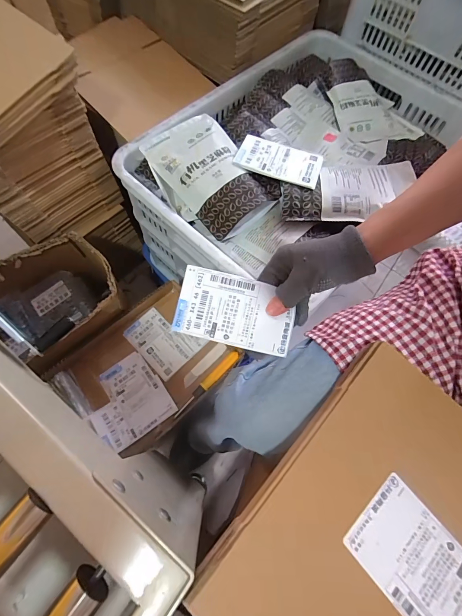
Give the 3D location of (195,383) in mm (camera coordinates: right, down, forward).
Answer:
(-66, 140, 603)

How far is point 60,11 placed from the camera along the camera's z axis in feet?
2.452

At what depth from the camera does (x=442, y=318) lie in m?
0.379

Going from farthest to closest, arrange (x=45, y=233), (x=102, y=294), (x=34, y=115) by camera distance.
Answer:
(x=102, y=294) → (x=45, y=233) → (x=34, y=115)

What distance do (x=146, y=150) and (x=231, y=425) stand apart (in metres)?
0.442

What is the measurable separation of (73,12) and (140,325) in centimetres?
81.6

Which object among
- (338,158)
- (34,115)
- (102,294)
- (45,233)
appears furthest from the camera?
(102,294)

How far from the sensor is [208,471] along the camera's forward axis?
779 millimetres

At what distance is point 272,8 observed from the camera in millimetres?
579

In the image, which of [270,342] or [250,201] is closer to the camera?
[270,342]

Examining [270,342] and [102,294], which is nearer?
[270,342]

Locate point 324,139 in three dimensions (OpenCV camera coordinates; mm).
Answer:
(176, -319, 575)

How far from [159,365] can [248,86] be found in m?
0.599

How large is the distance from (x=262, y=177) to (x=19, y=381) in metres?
0.430

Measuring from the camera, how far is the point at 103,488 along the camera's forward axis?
27.9cm

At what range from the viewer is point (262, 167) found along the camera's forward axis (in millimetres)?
485

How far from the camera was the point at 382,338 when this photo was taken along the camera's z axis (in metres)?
0.378

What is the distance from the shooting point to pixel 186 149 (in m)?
0.503

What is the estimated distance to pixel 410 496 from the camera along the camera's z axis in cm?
29.5

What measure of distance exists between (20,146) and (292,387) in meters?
0.516

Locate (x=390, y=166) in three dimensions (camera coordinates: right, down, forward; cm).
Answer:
(27.0, -24.0, 51.8)

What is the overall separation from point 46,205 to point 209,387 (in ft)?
1.481
